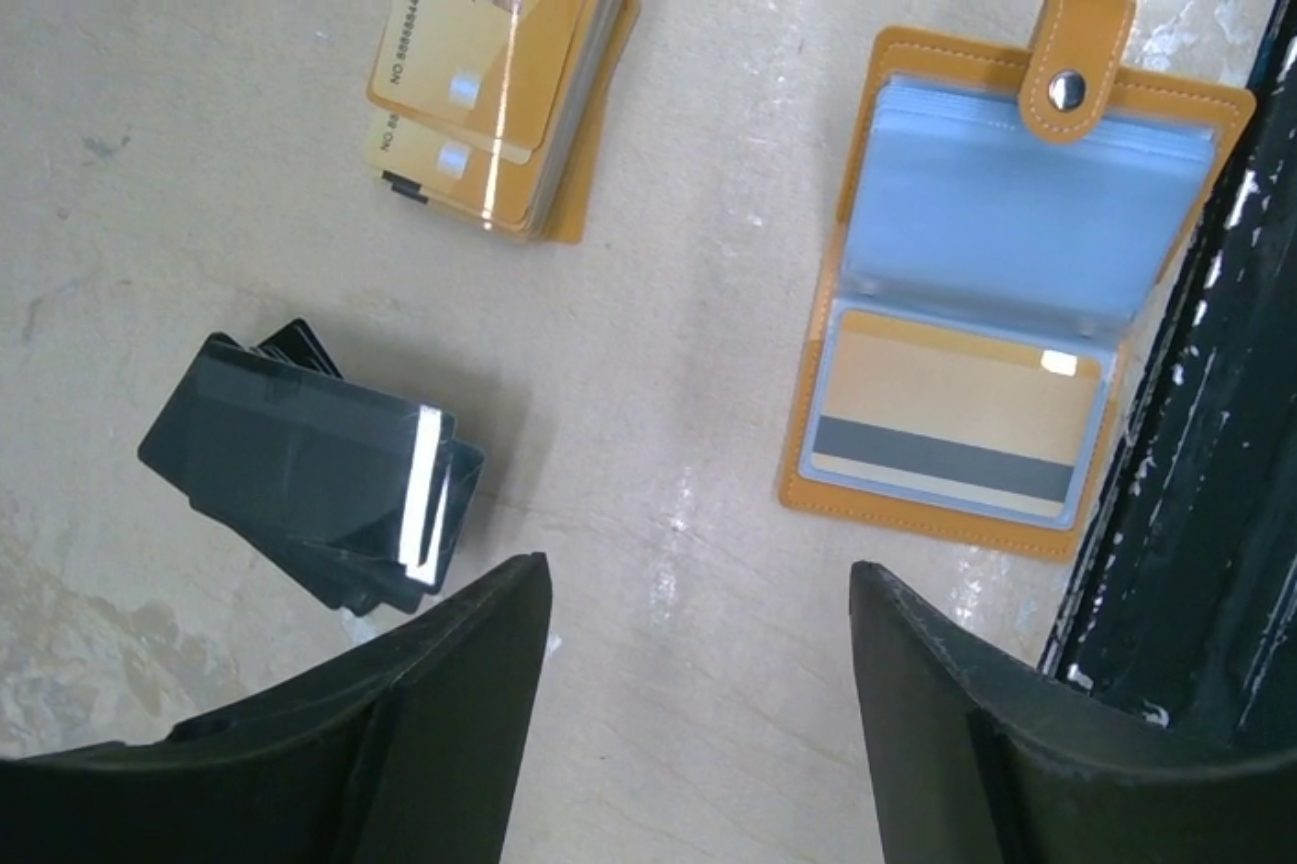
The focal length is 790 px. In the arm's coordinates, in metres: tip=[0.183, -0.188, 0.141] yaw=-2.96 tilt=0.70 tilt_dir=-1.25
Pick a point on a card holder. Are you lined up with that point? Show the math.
Card holder: at (1015, 215)
Where the gripper would land, going straight down: (752, 462)
Error right in the picture ~ 0.079 m
Error up in the picture ~ 0.080 m
Picture right, in the arm's axes = (cos(yaw), sin(yaw)) = (cos(-2.96), sin(-2.96)) = (-0.984, -0.181)
Picture up, in the arm's axes = (-sin(yaw), cos(yaw)) = (0.181, -0.984)
Move = error right * picture right + error up * picture up = 0.079 * (-0.984, -0.181) + 0.080 * (0.181, -0.984) = (-0.063, -0.093) m
Target = tip + move = (0.183, -0.188) + (-0.063, -0.093) = (0.120, -0.281) m
Length of the move = sqrt((-0.063)**2 + (-0.093)**2) = 0.112 m
Lined up (within 0.02 m)? 0.112 >= 0.02, so no
